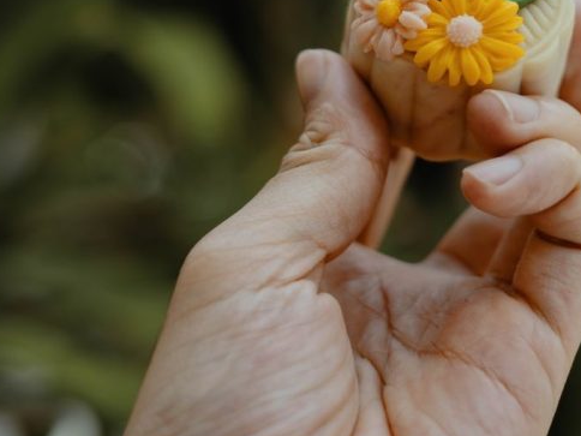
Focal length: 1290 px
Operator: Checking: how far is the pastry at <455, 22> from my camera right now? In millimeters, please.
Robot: about 262 millimeters
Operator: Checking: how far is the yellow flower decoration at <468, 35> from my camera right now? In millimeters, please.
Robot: about 262 millimeters
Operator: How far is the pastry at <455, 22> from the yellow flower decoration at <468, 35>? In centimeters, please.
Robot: about 0.4 centimeters
